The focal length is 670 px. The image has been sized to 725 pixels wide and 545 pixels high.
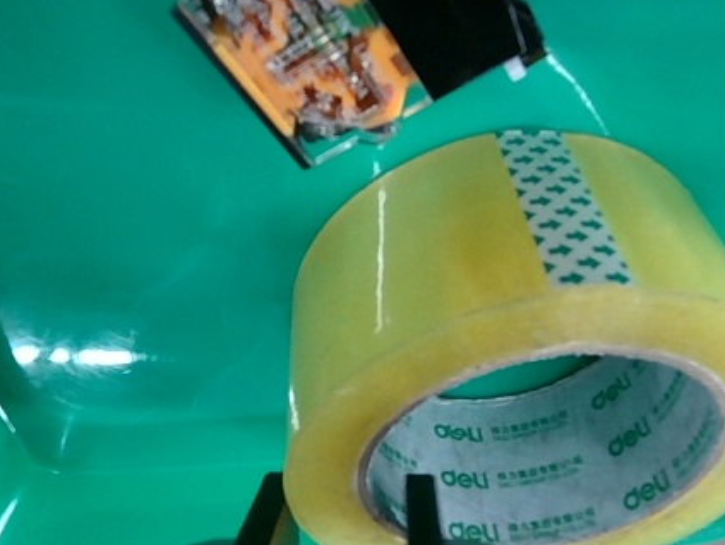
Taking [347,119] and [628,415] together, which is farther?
[628,415]

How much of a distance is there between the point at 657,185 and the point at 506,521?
9.5cm

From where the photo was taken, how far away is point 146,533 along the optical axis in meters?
0.206

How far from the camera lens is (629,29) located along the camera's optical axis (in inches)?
4.85

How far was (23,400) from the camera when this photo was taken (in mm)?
187

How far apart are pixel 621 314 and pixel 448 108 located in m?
0.054

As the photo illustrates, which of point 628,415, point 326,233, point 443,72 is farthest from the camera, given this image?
point 628,415

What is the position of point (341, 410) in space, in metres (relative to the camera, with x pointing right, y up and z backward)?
(-0.004, -0.025, -0.122)

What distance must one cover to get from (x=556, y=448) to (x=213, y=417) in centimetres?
10.0

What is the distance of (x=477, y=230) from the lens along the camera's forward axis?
0.121 metres

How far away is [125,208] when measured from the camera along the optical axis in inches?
5.73

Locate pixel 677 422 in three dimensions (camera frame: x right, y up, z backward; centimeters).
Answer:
(7.6, -3.6, -15.6)

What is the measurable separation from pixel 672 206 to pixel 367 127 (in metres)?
0.066

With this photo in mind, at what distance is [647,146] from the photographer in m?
0.142

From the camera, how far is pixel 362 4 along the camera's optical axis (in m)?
0.092

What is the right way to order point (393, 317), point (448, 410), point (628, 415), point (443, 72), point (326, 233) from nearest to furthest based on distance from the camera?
point (443, 72), point (393, 317), point (326, 233), point (628, 415), point (448, 410)

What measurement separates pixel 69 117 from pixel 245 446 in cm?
11.6

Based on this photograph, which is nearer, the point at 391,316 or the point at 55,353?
the point at 391,316

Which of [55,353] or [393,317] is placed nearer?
[393,317]

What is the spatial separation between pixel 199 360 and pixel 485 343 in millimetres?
96

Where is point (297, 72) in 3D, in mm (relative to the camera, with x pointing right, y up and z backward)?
(-10, 29, -98)

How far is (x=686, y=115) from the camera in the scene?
0.137 metres

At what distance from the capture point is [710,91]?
0.133 m
